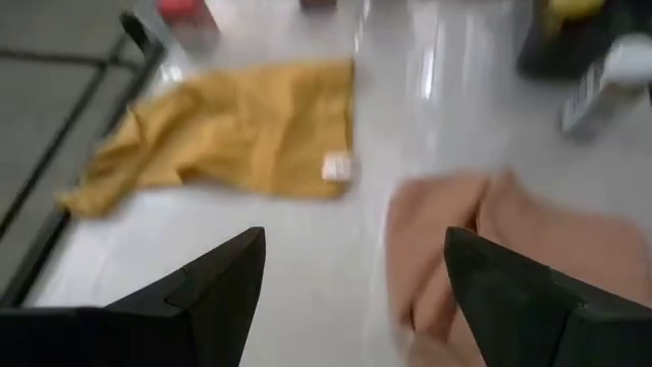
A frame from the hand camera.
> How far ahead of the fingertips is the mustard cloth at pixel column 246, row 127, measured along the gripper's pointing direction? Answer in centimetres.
37.5 centimetres
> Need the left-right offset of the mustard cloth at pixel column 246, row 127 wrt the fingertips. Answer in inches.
left: 5.1 inches
